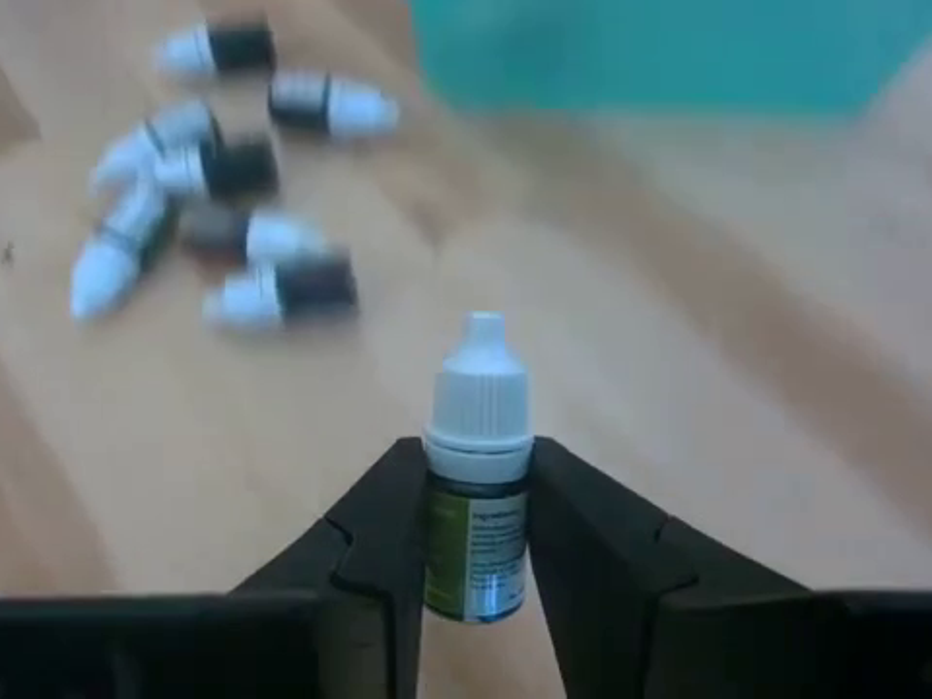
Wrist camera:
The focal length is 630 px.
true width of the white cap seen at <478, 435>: 1.4cm.
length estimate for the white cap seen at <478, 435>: 2.7cm.
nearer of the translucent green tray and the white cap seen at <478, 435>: The white cap.
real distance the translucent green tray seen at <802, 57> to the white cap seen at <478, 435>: 20.1cm.
